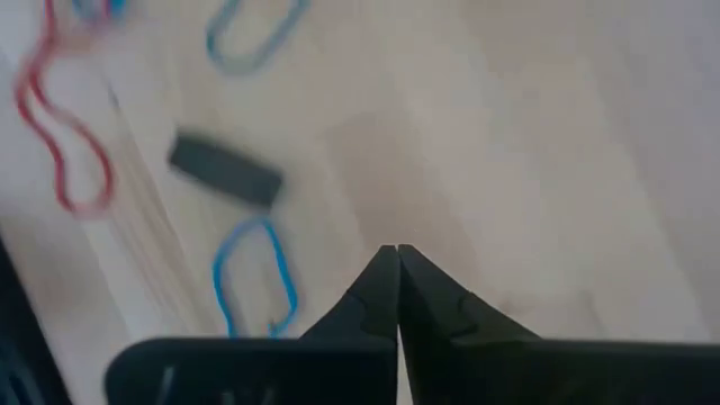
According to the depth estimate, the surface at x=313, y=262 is 19.0 cm from the camera.
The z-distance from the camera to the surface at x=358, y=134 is 18.7 cm.
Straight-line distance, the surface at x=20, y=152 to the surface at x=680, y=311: 35.5 cm.
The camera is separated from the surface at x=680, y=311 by 18.2 cm.
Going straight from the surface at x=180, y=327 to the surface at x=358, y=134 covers 14.0 cm.
